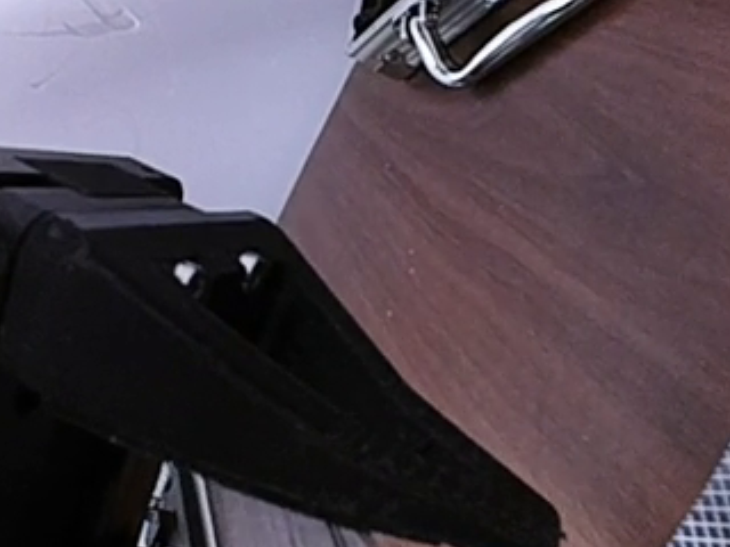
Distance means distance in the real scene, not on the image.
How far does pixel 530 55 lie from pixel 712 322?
0.484 ft

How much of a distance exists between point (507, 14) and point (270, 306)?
0.205 m

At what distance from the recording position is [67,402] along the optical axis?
89mm

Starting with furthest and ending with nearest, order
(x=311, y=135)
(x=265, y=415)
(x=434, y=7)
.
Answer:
(x=311, y=135) > (x=434, y=7) > (x=265, y=415)

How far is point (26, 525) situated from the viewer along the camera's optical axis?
0.114m

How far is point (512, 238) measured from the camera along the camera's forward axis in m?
0.258

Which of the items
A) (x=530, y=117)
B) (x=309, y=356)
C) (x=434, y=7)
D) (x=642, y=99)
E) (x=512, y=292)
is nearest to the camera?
(x=309, y=356)

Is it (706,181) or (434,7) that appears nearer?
(706,181)

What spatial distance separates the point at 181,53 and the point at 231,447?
443mm

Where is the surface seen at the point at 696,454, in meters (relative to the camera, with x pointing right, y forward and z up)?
(0.077, 0.166, -0.043)

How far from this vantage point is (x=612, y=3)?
24.8 cm

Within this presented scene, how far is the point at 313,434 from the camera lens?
9.2 cm

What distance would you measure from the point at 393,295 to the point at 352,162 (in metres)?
0.109

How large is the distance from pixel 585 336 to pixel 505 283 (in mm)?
46

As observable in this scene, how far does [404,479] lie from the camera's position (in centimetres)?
9.5

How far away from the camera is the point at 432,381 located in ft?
0.899

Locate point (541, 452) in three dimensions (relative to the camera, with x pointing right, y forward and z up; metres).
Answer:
(0.050, 0.213, -0.051)

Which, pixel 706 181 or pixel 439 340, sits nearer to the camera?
pixel 706 181

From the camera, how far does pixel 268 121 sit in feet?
1.703

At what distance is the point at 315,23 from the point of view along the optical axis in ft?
1.630

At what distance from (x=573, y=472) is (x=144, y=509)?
11.2cm

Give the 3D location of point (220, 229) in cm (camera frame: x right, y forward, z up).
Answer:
(-2.2, 11.9, 0.7)

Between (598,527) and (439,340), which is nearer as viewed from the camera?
(598,527)
